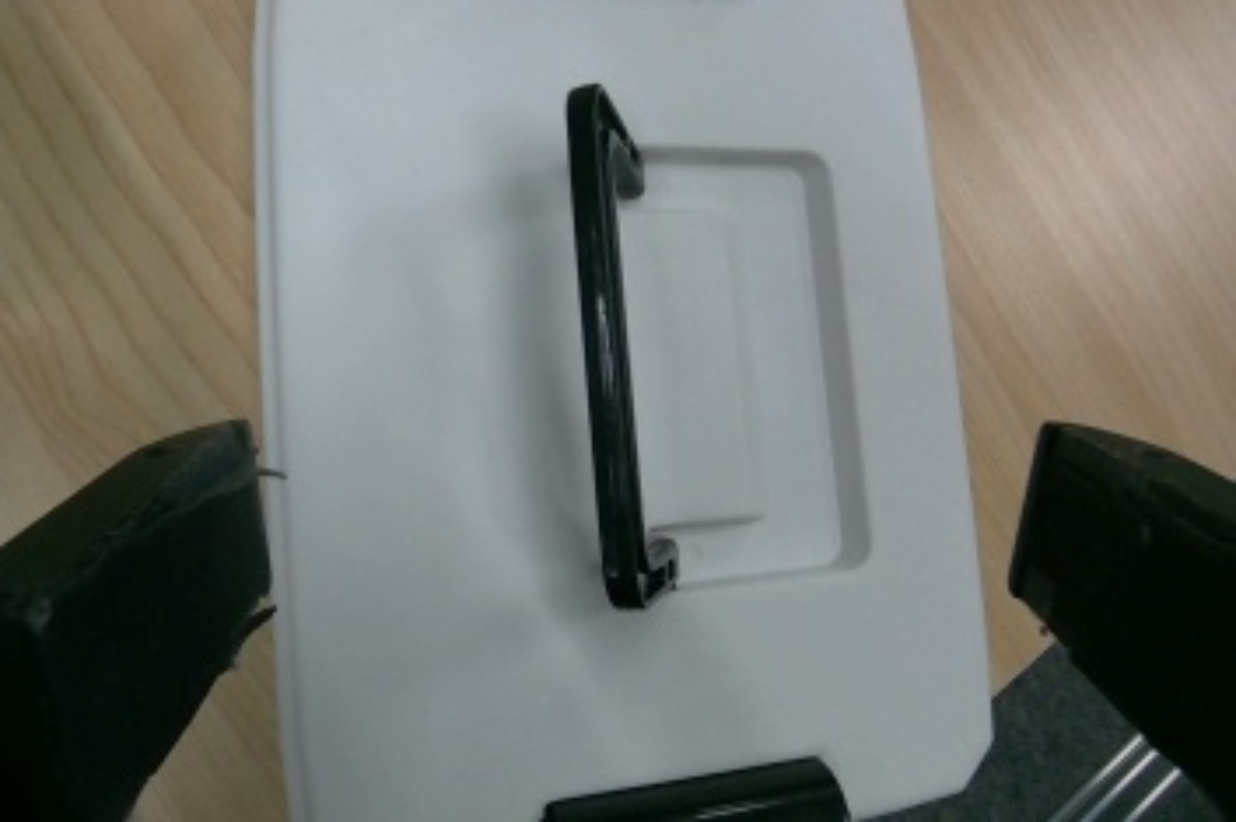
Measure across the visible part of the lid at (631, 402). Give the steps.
Actual size ≈ 17.6 cm
Edges: (264, 402), (957, 402)
Apparent size = 957 - 264 = 693 px
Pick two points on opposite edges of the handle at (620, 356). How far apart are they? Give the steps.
Actual size ≈ 10.3 cm
Edges: (599, 88), (640, 607)
Apparent size = sqrt((640 - 599)^2 + (607 - 88)^2) = 521 px
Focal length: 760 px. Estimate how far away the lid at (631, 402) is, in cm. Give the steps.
Depth = focal length * actual size / apparent size = 760 * 17.6 / 693 = 19.3 cm
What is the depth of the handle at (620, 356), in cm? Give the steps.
Depth = focal length * actual size / apparent size = 760 * 10.3 / 521 = 15.0 cm
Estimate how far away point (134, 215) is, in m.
0.190
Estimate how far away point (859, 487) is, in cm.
19.7
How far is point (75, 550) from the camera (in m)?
0.061
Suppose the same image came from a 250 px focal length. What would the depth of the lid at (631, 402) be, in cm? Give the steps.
Depth = focal length * actual size / apparent size = 250 * 17.6 / 693 = 6.3 cm
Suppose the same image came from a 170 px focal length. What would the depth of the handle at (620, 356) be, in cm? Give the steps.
Depth = focal length * actual size / apparent size = 170 * 10.3 / 521 = 3.4 cm
